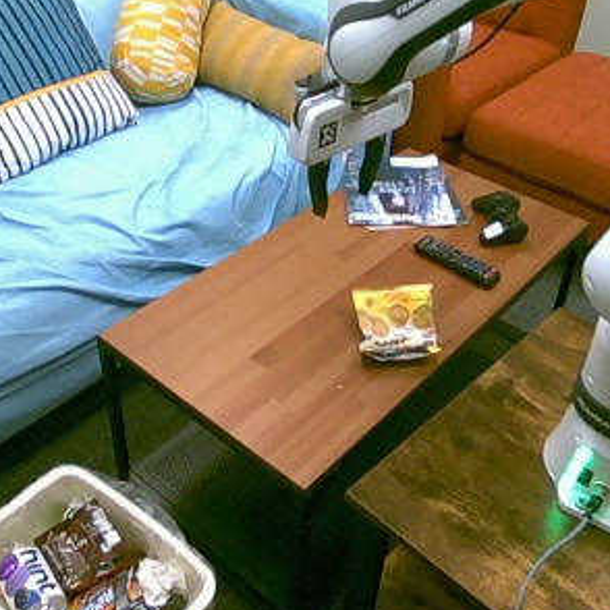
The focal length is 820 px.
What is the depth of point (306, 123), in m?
0.991
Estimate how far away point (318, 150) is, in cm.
101.8
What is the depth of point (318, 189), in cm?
108.3
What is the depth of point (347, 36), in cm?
85.0
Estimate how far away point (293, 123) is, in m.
1.006
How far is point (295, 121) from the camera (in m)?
0.992
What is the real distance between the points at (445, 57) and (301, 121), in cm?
18.6
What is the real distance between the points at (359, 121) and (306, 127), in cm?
9.4
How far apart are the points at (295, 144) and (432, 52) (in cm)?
21.0
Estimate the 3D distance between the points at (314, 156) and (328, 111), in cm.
5.9
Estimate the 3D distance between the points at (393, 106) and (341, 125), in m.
0.099
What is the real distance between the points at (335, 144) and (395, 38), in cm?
23.3
